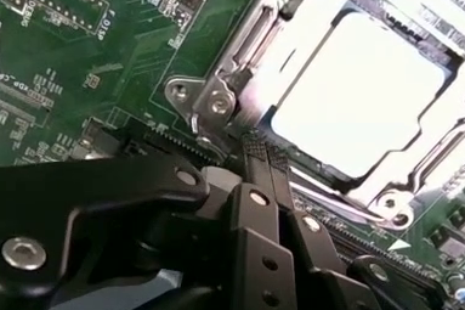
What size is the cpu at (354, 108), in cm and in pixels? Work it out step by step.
Real size ~ 4.3 cm
Endpoints: (319, 159), (404, 39)
Size in the image = sqrt((404 - 319)**2 + (159 - 39)**2) = 147 px
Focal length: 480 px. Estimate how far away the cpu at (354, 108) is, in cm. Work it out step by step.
Depth = focal length * real size / size in the image = 480 * 4.3 / 147 = 14.0 cm
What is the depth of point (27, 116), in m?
0.16
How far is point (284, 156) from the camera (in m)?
0.16
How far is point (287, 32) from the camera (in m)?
0.14
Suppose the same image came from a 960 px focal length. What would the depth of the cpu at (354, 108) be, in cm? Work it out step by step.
Depth = focal length * real size / size in the image = 960 * 4.3 / 147 = 28.1 cm
